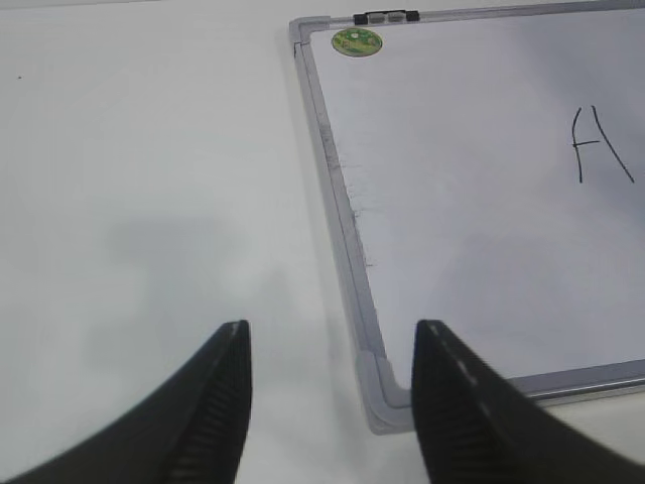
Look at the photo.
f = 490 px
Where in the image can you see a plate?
not in frame

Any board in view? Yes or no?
yes

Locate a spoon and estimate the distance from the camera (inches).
not in this picture

